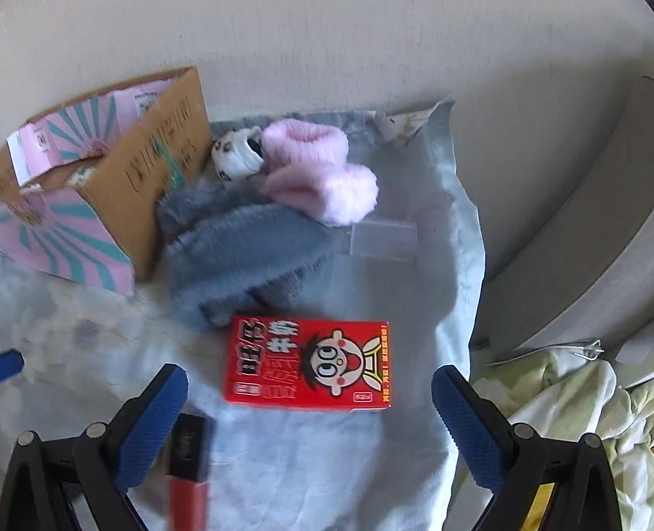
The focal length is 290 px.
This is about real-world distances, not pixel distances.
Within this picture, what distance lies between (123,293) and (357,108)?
26.2 cm

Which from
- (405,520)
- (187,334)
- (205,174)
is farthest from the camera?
(205,174)

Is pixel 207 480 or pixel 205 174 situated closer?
pixel 207 480

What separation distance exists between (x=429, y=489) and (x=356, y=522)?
4.1 centimetres

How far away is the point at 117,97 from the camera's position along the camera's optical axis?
0.594 feet

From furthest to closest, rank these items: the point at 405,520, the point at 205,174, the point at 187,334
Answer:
the point at 205,174 → the point at 187,334 → the point at 405,520

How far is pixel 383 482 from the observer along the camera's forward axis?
11.6 cm

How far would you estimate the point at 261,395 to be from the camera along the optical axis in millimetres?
131

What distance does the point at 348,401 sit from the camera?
0.132m

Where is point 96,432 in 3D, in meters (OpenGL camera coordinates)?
(-0.068, -0.049, -0.056)

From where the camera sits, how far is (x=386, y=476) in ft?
0.387

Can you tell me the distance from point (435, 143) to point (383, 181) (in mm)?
65

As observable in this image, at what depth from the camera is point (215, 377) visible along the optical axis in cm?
14.8

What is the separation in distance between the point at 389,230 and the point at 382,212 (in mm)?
17

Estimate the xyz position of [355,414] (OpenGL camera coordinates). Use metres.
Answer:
(0.015, -0.077, -0.137)

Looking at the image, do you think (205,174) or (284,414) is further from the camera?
(205,174)

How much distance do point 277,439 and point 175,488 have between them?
6.5 cm

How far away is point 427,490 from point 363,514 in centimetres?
3.5

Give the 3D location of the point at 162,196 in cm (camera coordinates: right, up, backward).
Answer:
(-11.6, 5.1, -18.1)

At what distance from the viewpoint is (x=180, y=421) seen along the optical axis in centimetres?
12.6

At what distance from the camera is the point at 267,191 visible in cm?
18.2

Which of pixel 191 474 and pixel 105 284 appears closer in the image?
pixel 191 474

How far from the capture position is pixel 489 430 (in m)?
0.066
